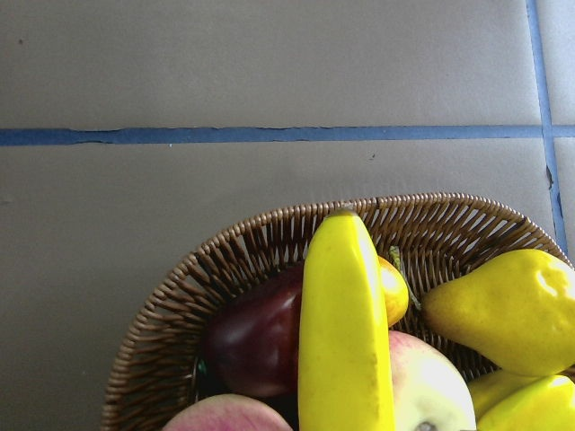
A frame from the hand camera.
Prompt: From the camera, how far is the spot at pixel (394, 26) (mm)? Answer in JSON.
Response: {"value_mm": 311}

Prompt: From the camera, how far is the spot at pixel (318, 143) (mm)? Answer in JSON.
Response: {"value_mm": 287}

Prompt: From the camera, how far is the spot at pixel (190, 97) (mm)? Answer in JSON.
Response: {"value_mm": 268}

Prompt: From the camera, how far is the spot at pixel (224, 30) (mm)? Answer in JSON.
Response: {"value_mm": 277}

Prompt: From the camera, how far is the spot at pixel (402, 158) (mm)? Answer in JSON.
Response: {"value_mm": 303}

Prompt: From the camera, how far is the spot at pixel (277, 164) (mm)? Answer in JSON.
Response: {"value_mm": 278}

